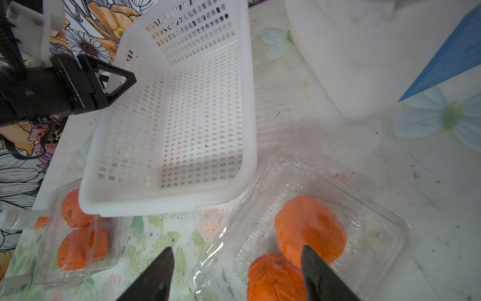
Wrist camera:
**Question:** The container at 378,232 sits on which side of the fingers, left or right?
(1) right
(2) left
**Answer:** 1

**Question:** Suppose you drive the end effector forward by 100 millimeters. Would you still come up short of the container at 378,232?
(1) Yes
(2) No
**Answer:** 2

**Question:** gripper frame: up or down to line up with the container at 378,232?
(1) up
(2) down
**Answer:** 2

